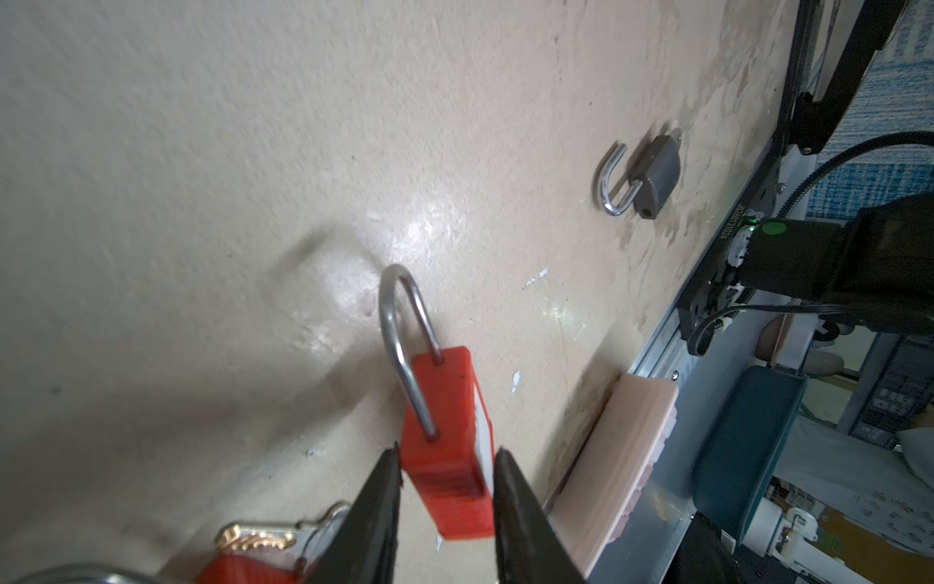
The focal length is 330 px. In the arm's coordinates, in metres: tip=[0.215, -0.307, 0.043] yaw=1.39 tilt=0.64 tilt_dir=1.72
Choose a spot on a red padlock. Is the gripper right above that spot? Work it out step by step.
Red padlock: pixel (444, 414)
Where the gripper would land: (445, 471)
Error right in the image ~ 0.004 m
Error up in the image ~ 0.014 m
Image right, in the arm's axes = (cos(yaw), sin(yaw)) = (cos(1.39), sin(1.39)) = (0.180, 0.984)
Image up, in the arm's axes = (-sin(yaw), cos(yaw)) = (-0.984, 0.180)
Move = error right * image right + error up * image up = 0.004 * (0.180, 0.984) + 0.014 * (-0.984, 0.180) = (-0.013, 0.006) m
Target = tip + move = (0.215, -0.307) + (-0.013, 0.006) = (0.202, -0.301) m
Length of the move = sqrt((-0.013)**2 + 0.006**2) = 0.014 m
Lined up (within 0.02 m)? 0.014 < 0.02, so yes
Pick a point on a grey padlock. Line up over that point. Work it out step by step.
Grey padlock: pixel (657, 174)
Where the gripper would land: (445, 471)
Error right in the image ~ 0.151 m
Error up in the image ~ 0.079 m
Image right, in the arm's axes = (cos(yaw), sin(yaw)) = (cos(1.39), sin(1.39)) = (0.180, 0.984)
Image up, in the arm's axes = (-sin(yaw), cos(yaw)) = (-0.984, 0.180)
Move = error right * image right + error up * image up = 0.151 * (0.180, 0.984) + 0.079 * (-0.984, 0.180) = (-0.051, 0.163) m
Target = tip + move = (0.215, -0.307) + (-0.051, 0.163) = (0.164, -0.144) m
Length of the move = sqrt((-0.051)**2 + 0.163**2) = 0.171 m
Lined up before the move (within 0.02 m)? 0.171 >= 0.02, so no
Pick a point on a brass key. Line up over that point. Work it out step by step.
Brass key: pixel (258, 538)
Where the gripper would land: (445, 471)
Error right in the image ~ -0.046 m
Error up in the image ~ -0.024 m
Image right, in the arm's axes = (cos(yaw), sin(yaw)) = (cos(1.39), sin(1.39)) = (0.180, 0.984)
Image up, in the arm's axes = (-sin(yaw), cos(yaw)) = (-0.984, 0.180)
Move = error right * image right + error up * image up = -0.046 * (0.180, 0.984) + (-0.024) * (-0.984, 0.180) = (0.015, -0.050) m
Target = tip + move = (0.215, -0.307) + (0.015, -0.050) = (0.230, -0.357) m
Length of the move = sqrt(0.015**2 + (-0.050)**2) = 0.052 m
Lined up before the move (within 0.02 m)? 0.052 >= 0.02, so no
